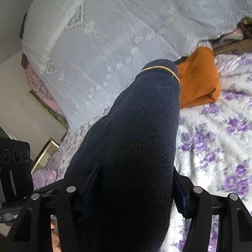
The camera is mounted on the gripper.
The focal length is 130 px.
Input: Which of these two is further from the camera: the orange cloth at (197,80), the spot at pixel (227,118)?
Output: orange cloth at (197,80)
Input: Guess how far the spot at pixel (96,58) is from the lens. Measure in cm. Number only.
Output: 65.1
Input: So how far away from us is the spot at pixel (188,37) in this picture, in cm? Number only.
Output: 38.5
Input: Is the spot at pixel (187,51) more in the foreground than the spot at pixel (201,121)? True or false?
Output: false
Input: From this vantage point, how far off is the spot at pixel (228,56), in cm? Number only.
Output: 26.1
